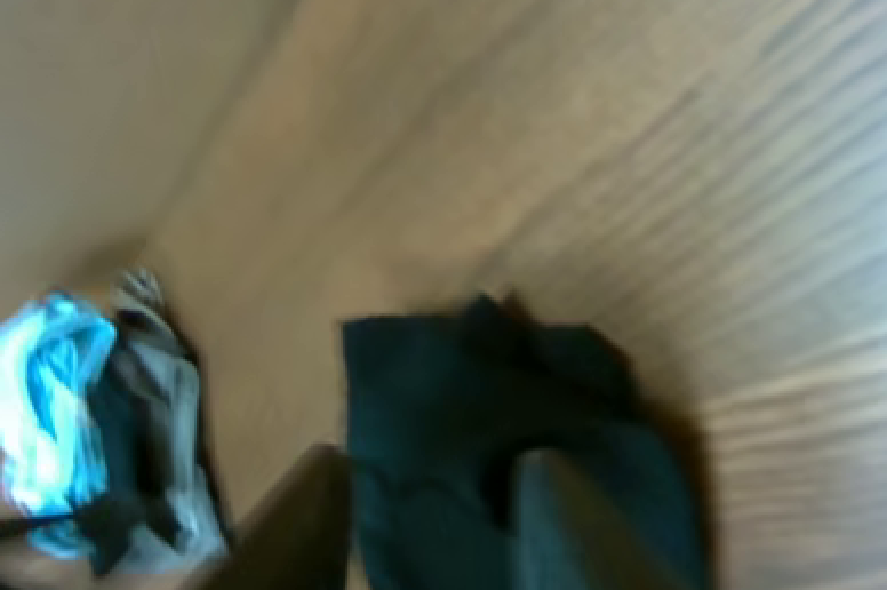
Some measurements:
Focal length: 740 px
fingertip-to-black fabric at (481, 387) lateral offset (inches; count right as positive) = 1.0
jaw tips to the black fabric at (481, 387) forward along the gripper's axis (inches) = 10.2
